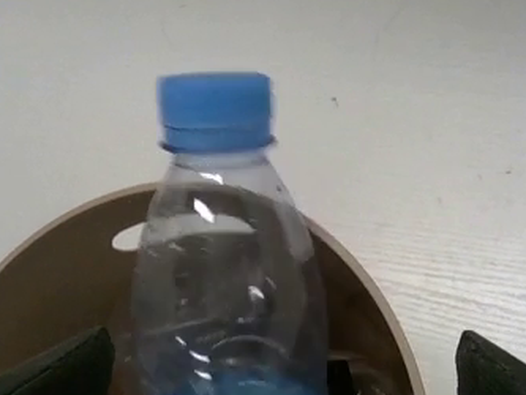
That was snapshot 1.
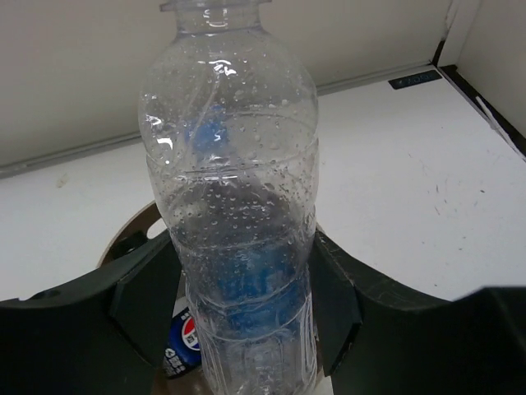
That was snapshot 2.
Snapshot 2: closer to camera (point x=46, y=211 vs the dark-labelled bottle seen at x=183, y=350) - the dark-labelled bottle seen at x=183, y=350
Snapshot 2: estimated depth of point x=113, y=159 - 66.4 cm
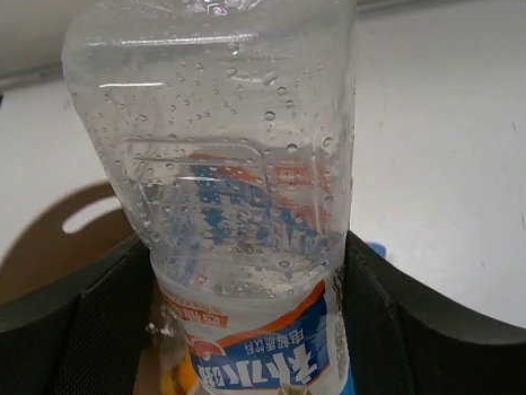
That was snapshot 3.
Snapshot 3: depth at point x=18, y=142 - 74.6 cm
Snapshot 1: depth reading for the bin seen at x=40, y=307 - 26.1 cm
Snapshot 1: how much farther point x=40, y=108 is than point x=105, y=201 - 38.7 cm
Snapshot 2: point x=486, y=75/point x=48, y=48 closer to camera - point x=48, y=48
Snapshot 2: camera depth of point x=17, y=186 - 65.6 cm
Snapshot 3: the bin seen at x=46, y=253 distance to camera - 36.0 cm
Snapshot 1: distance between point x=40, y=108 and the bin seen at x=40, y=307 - 40.9 cm
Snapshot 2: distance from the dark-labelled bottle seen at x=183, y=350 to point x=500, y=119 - 77.8 cm
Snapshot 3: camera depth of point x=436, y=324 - 7.3 cm
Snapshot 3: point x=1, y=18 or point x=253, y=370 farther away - point x=1, y=18
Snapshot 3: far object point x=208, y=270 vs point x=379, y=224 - point x=379, y=224
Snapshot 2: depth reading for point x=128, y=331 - 8.2 cm
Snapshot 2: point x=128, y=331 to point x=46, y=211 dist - 64.3 cm
